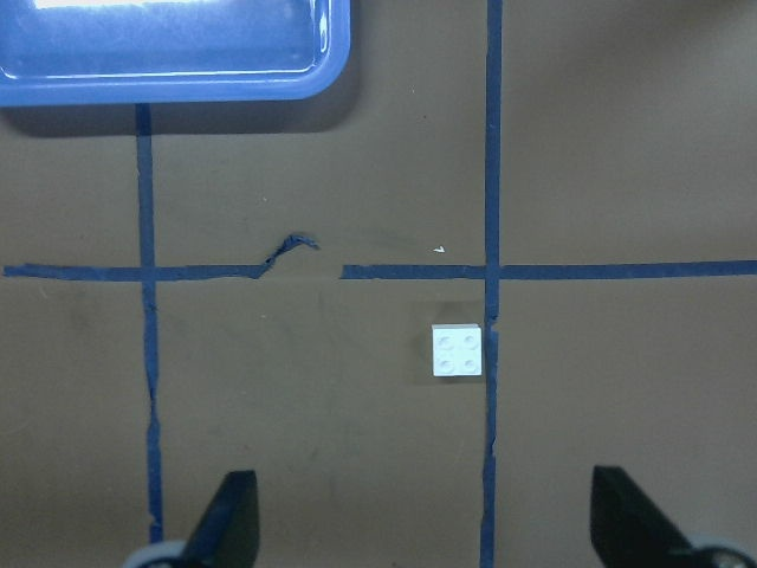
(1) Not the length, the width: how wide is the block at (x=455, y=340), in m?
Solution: 0.031 m
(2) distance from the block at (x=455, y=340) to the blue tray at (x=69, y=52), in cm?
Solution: 32.4 cm
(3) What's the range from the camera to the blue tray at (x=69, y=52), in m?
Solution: 0.369 m
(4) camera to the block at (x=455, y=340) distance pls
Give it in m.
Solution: 0.362 m
